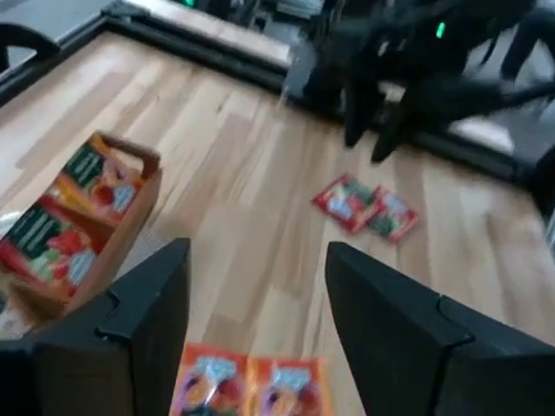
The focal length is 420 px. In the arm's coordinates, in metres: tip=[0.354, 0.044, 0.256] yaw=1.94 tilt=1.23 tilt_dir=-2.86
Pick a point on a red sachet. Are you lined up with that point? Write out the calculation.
Red sachet: pixel (347, 200)
Spot straight below the gripper: below the image
Offset right in the image ≈ 0.193 m
Offset up in the image ≈ 0.313 m
Image right, in the arm's axes = (cos(yaw), sin(yaw)) = (cos(1.94), sin(1.94)) = (-0.361, 0.933)
Image up, in the arm's axes = (-sin(yaw), cos(yaw)) = (-0.933, -0.361)
Move = offset right * image right + offset up * image up = 0.193 * (-0.361, 0.933) + 0.313 * (-0.933, -0.361) = (-0.362, 0.067) m
Goal = tip + move = (0.354, 0.044) + (-0.362, 0.067) = (-0.008, 0.111) m
Length of the move = sqrt((-0.362)^2 + 0.067^2) = 0.368 m
Lined up (within 0.02 m)? 0.368 >= 0.02, so no
